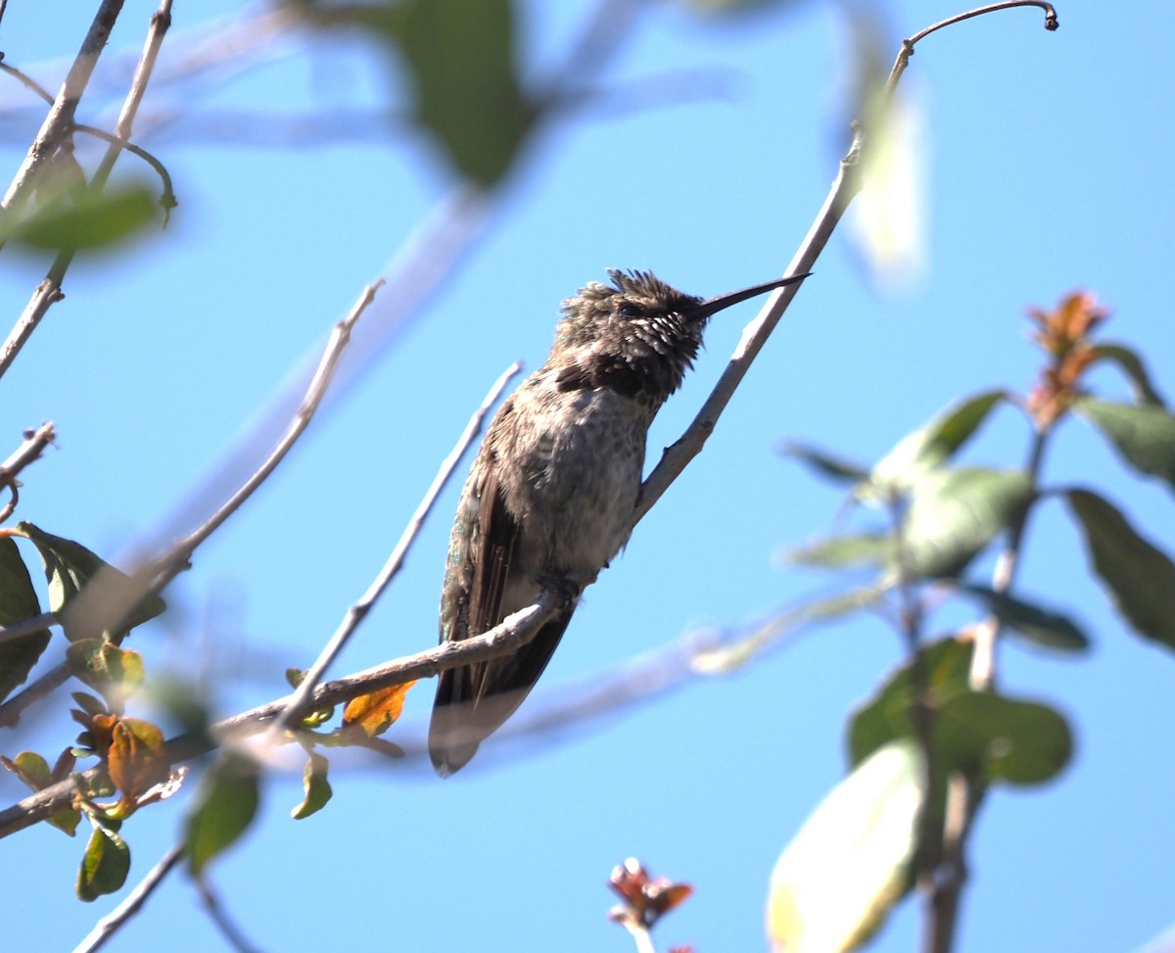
### Quick check: width of the hummingbird? Measure in m.
0.025 m

### Does the bare branch at <756, 331> or the hummingbird sit farther from the camera?
the hummingbird

